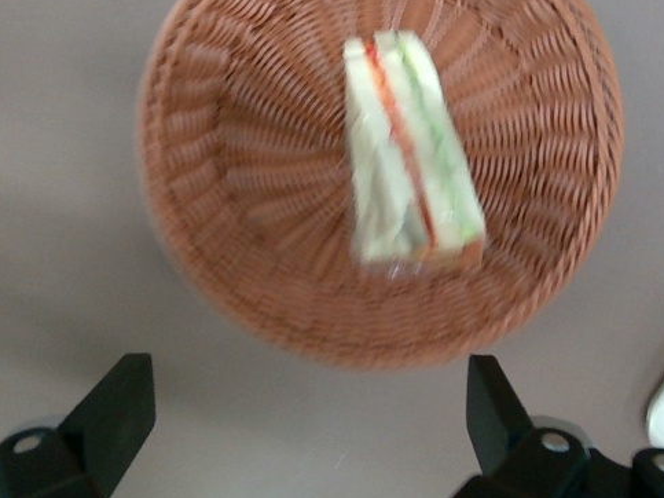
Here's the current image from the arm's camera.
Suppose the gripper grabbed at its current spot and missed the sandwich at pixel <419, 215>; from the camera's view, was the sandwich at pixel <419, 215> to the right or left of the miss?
Right

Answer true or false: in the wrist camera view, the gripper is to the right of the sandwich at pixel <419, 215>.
False

